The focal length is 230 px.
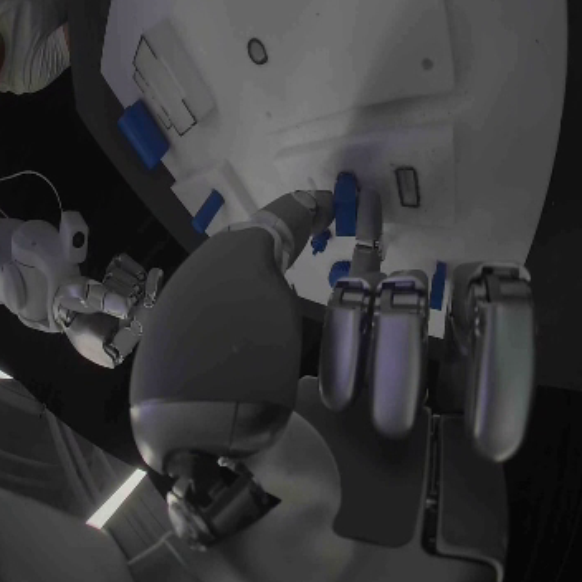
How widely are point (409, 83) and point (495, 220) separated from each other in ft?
0.278

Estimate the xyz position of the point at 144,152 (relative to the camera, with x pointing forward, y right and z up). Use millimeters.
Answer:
(195, -164, 113)

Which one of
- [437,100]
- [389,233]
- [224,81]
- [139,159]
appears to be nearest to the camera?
[437,100]

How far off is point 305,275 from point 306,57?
0.711ft

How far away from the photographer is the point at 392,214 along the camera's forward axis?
0.125 m

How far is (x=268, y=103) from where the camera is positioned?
0.110 metres

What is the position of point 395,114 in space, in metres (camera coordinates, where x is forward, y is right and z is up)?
(0.085, 0.051, 0.068)

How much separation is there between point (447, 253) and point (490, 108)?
91 millimetres

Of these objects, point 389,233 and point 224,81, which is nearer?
point 224,81

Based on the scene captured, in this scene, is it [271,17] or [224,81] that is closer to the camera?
[271,17]

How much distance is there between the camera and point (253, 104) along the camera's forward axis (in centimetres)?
11.6

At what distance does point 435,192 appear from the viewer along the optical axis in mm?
96

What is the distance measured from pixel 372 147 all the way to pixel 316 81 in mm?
40

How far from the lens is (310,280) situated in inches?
11.30

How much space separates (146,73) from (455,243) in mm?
254

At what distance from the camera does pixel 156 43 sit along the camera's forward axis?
0.096 meters

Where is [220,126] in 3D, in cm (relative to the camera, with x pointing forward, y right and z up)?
(15.6, -6.0, 10.5)

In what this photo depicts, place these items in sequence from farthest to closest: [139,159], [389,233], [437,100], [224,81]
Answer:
[139,159], [389,233], [224,81], [437,100]

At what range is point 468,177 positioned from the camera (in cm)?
8.5

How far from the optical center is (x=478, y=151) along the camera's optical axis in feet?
0.238

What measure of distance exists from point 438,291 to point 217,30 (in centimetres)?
19.8

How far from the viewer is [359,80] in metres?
0.076

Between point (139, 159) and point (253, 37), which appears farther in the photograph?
point (139, 159)
